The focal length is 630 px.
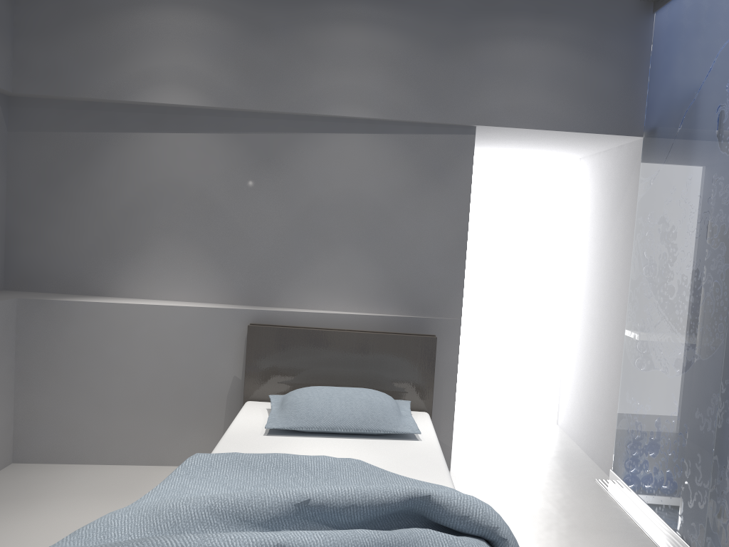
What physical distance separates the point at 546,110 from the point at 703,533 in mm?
2235

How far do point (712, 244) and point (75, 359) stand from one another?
10.5 feet

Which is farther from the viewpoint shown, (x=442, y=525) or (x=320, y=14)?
(x=320, y=14)

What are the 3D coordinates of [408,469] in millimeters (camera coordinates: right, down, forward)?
(181, 793, 2563)

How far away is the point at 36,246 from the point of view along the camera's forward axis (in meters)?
3.61

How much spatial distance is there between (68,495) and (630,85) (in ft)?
12.0

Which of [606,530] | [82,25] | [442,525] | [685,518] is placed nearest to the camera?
[442,525]

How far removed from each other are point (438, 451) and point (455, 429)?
1788mm

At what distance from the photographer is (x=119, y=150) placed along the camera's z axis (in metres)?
3.57

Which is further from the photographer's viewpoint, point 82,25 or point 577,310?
point 577,310

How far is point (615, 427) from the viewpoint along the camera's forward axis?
147 inches

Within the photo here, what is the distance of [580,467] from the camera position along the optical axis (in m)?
3.90

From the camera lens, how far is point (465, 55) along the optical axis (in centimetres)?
350

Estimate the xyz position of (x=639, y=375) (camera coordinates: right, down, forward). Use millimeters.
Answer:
(1484, 551, 3404)

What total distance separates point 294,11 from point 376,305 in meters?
1.70

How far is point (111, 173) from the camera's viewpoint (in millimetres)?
3583

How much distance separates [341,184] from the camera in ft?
11.8

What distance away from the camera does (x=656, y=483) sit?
3.14 meters

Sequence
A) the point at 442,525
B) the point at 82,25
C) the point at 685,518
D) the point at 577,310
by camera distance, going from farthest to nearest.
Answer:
the point at 577,310
the point at 82,25
the point at 685,518
the point at 442,525

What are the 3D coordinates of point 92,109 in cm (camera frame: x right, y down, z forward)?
(-153, -92, 356)

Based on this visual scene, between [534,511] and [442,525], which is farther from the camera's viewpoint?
[534,511]

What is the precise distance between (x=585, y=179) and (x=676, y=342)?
1.79 metres

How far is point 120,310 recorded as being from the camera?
342 cm
